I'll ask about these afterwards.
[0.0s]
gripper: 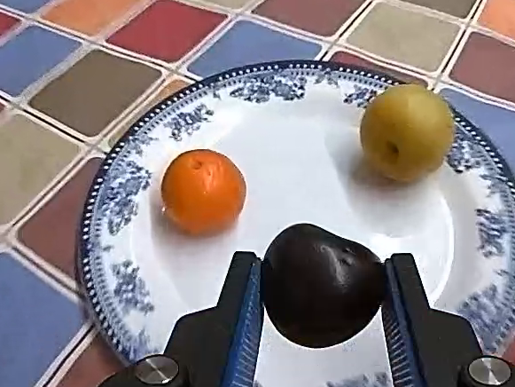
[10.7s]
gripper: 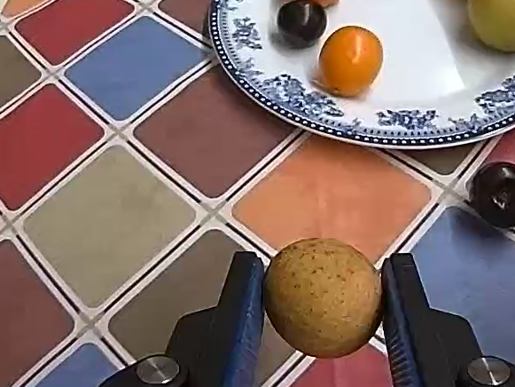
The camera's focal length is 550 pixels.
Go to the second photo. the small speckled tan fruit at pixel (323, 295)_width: 1.0 inches
